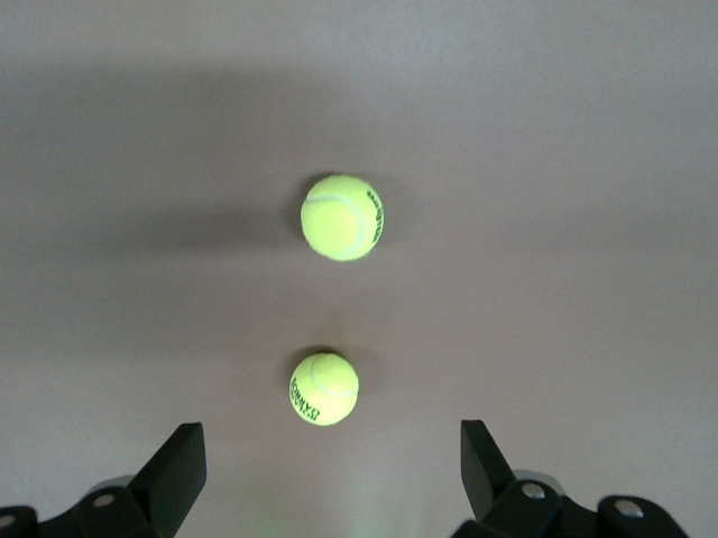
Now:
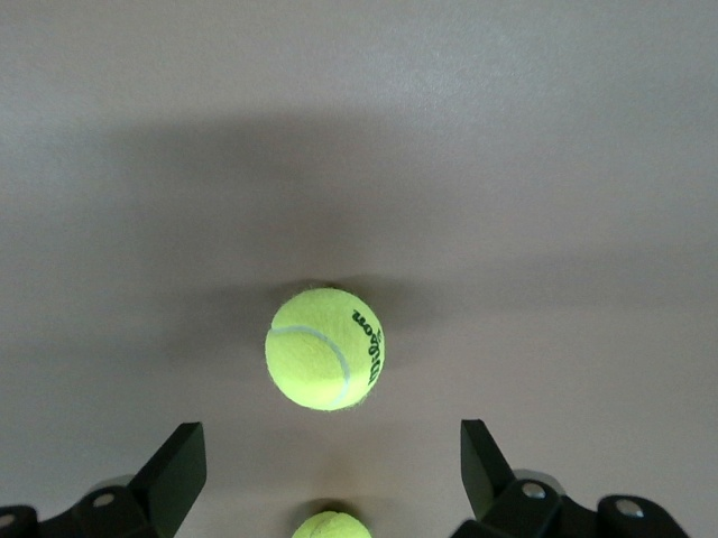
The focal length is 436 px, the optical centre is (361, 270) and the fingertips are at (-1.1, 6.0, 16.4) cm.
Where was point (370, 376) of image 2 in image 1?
[374, 235]
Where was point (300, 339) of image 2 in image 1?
[331, 203]
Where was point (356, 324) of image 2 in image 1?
[368, 199]
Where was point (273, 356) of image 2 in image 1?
[309, 216]
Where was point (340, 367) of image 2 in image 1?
[357, 224]
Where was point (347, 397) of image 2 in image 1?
[357, 249]
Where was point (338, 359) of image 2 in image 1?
[356, 218]
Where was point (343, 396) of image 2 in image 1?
[355, 247]
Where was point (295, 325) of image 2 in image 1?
[327, 195]
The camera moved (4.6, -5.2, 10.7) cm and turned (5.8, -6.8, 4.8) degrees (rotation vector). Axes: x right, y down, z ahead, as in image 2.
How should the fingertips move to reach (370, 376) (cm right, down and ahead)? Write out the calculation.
Match in image 1: (374, 235)
Lens distortion: small
With the camera's turn undone = (374, 235) rotated by (-5.8, 6.8, -4.8) degrees = (425, 276)
Disparity in y = 276 - 376 = -100 px
Pixels from centre = 276 - 270 = 6 px
Depth = (focal length * move down - pixels from centre * move ahead) / disparity = (436 * (-5.2) - 6 * 10.7) / (-100) = (-2267.2 - 64.2) / (-100) = -2331.4 / (-100) = 23.3 cm
Right of the camera = (x - centre x) * depth / focal length = (370 - 361) * 23.3 / 436 = 0.5 cm
Down from the camera = (y - centre y) * depth / focal length = (376 - 270) * 23.3 / 436 = 5.7 cm
From the fingertips = (right, down, depth) - fingertips = (0.5, 5.7, 23.3) - (-1.1, 6.0, 16.4) = (1.6, -0.3, 6.9) cm
Between the fingers? no
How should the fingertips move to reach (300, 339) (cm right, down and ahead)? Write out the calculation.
Match in image 1: (331, 203)
Lens distortion: small
With the camera's turn undone = (331, 203) rotated by (-5.8, 6.8, -4.8) degrees = (379, 248)
Disparity in y = 248 - 339 = -91 px
Pixels from centre = 248 - 270 = -22 px
Depth = (focal length * move down - pixels from centre * move ahead) / disparity = (436 * (-5.2) - (-22) * 10.7) / (-91) = (-2267.2 - (-235.4)) / (-91) = -2031.8 / (-91) = 22.3 cm
Right of the camera = (x - centre x) * depth / focal length = (300 - 361) * 22.3 / 436 = -3.1 cm
Down from the camera = (y - centre y) * depth / focal length = (339 - 270) * 22.3 / 436 = 3.5 cm
From the fingertips = (right, down, depth) - fingertips = (-3.1, 3.5, 22.3) - (-1.1, 6.0, 16.4) = (-2.0, -2.5, 5.9) cm
Between the fingers? no
